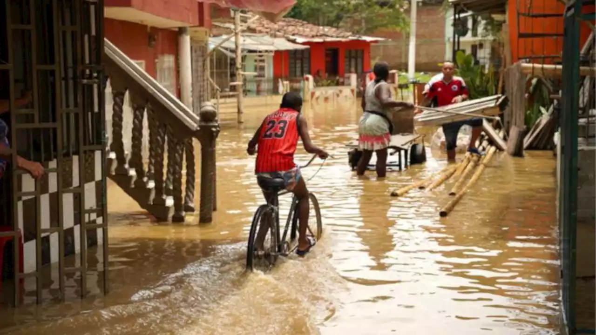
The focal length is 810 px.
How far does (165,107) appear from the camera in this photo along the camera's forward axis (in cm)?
859

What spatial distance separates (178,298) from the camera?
19.7ft

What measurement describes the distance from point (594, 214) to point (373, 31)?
3917 cm

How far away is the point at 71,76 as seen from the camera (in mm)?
7070

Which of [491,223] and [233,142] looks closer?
[491,223]

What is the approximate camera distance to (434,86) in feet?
45.1

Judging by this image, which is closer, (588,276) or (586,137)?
(588,276)

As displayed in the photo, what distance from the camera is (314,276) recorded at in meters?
6.63

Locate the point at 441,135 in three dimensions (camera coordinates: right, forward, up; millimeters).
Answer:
(2899, 16500, 655)

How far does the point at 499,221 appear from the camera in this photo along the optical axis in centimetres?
889

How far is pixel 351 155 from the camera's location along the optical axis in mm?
13086

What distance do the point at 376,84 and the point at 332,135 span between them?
8.04 m

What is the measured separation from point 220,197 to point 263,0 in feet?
13.0

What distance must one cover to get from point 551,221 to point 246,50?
25.9 metres

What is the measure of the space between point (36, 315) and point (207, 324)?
1.24 metres

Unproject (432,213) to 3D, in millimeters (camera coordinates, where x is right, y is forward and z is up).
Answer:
(1548, 9391, -529)

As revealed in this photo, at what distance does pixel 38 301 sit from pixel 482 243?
4.15m

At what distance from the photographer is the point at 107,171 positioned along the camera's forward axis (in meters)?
8.98

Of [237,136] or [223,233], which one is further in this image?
[237,136]

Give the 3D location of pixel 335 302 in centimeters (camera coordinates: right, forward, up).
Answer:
(27, 596, -99)

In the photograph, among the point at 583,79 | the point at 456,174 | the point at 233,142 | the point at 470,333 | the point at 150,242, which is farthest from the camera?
the point at 233,142

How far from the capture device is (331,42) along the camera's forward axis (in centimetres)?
4184

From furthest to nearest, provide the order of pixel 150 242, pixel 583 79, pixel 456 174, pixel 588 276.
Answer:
pixel 456 174
pixel 583 79
pixel 150 242
pixel 588 276
